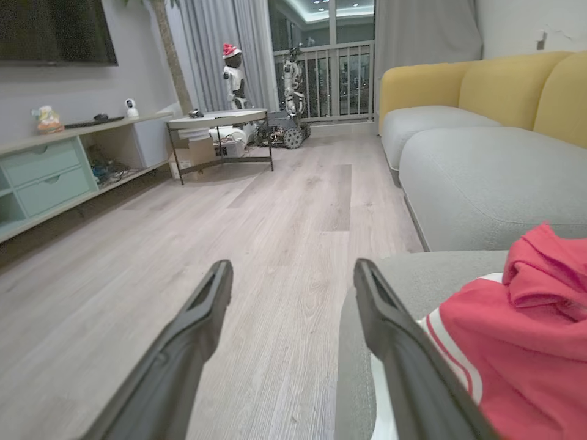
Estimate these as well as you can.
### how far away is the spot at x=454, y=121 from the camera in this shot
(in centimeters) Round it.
Its depth is about 173 centimeters.

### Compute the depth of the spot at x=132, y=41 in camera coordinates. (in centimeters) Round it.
The depth is 255 centimeters.

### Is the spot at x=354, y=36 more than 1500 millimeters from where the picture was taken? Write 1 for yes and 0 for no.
1

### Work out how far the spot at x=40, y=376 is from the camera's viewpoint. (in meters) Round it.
I'd say 0.80 meters.

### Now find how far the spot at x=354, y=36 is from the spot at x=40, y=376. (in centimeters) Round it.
399 centimeters

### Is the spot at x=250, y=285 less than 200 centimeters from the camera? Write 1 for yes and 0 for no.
1

